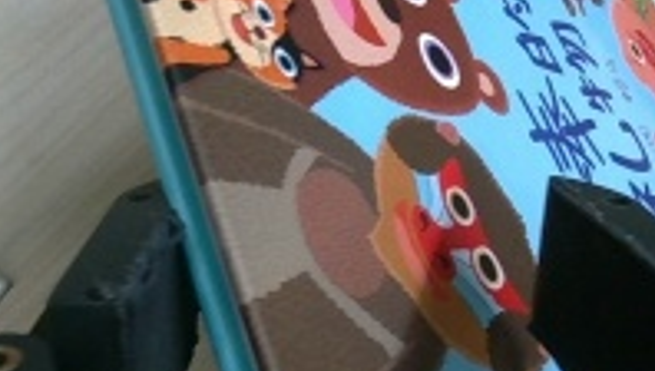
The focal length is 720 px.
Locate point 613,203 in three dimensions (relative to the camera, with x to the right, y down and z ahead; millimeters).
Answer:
(36, 2, 91)

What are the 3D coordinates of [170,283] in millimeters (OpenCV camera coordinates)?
(-17, 11, 78)

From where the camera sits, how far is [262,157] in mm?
96

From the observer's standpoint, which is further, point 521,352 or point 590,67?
point 590,67

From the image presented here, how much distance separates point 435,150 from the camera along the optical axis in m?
0.137

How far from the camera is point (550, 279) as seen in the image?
98 mm

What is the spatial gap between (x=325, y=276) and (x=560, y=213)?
33mm

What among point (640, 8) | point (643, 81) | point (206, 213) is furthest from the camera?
point (640, 8)

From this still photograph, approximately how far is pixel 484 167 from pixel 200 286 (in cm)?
8.3

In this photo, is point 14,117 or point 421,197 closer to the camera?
point 421,197

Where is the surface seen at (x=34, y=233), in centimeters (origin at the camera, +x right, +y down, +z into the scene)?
(-8.6, 1.4, 20.8)

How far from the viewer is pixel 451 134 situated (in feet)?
0.469

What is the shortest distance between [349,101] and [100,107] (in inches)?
5.12

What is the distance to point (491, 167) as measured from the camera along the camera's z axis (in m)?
0.148

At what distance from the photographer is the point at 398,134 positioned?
0.131m

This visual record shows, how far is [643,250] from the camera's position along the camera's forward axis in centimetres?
7.9

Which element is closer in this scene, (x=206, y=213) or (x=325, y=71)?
(x=206, y=213)

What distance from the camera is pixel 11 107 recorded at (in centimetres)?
22.0

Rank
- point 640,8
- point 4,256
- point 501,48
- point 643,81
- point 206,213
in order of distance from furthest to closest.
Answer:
point 640,8 → point 643,81 → point 4,256 → point 501,48 → point 206,213

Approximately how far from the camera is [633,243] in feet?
0.262

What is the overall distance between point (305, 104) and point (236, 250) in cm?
4.3

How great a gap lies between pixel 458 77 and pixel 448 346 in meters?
0.064
